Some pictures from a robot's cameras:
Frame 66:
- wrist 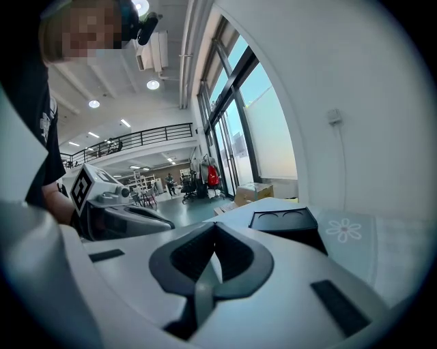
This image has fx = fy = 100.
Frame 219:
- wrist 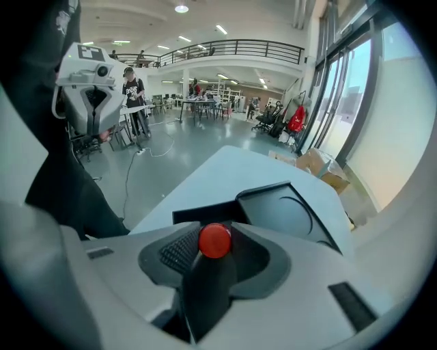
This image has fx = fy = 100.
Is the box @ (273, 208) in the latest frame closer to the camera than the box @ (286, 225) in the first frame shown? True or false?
True

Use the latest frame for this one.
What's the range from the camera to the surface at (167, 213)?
0.21 meters

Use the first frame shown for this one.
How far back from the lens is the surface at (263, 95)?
1.22 meters

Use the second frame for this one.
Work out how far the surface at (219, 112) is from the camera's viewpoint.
4.22 meters

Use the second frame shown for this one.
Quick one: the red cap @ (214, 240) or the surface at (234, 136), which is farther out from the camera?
The surface at (234, 136)

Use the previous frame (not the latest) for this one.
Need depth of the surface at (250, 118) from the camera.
1.63 meters

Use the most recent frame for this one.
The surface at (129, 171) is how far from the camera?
1.17 meters

